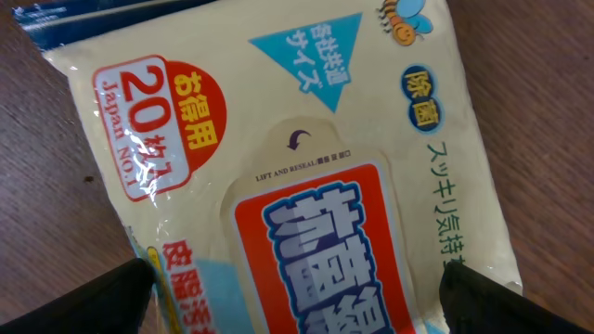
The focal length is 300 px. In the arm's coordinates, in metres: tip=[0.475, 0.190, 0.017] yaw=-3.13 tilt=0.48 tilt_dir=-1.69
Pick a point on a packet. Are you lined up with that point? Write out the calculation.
Packet: at (277, 116)
Where the gripper would land: (293, 276)
Error right in the picture ≈ -0.006 m
Error up in the picture ≈ 0.048 m
Picture right, in the arm's axes = (cos(yaw), sin(yaw)) = (cos(-3.13), sin(-3.13)) = (-1.000, -0.012)
Picture up, in the arm's axes = (-sin(yaw), cos(yaw)) = (0.012, -1.000)
Move = error right · picture right + error up · picture up = -0.006 · (-1.000, -0.012) + 0.048 · (0.012, -1.000) = (0.007, -0.048) m
Goal = tip + move = (0.475, 0.190) + (0.007, -0.048) = (0.482, 0.142) m
Length of the move = √(0.007² + (-0.048)²) = 0.049 m
Lined up (within 0.02 m)? 0.049 ≥ 0.02, so no
